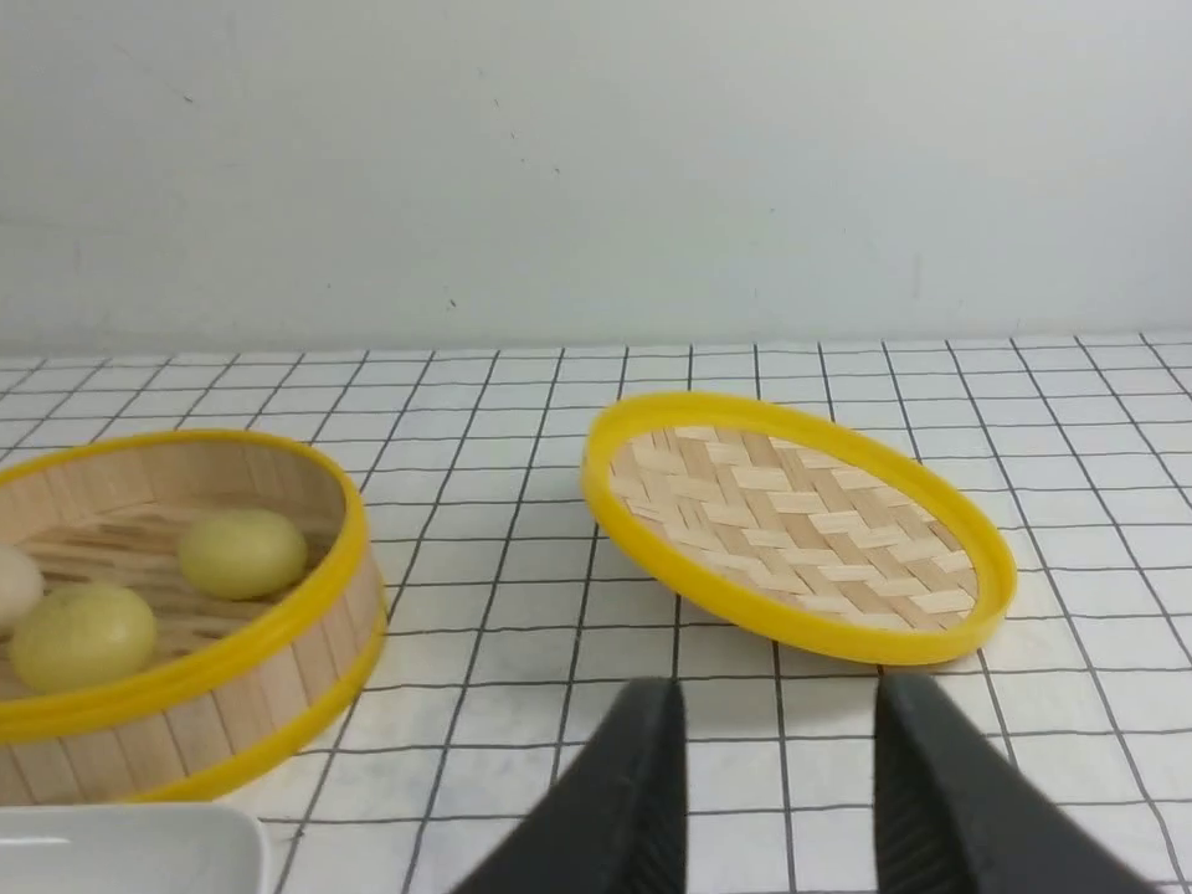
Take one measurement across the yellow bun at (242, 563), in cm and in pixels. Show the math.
Real size ≈ 4.2 cm
Edges: (240, 510), (245, 599)
Size in the image = sqrt((245 - 240)^2 + (599 - 510)^2) = 89 px
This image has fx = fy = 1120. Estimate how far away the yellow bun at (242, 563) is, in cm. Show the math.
Distance = focal length * real size / size in the image = 1120 * 4.2 / 89 = 52.9 cm
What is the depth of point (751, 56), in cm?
72.1
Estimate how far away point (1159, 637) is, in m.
0.525
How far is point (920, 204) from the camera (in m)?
0.772
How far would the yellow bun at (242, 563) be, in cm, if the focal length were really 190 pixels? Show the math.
Distance = focal length * real size / size in the image = 190 * 4.2 / 89 = 9.0 cm
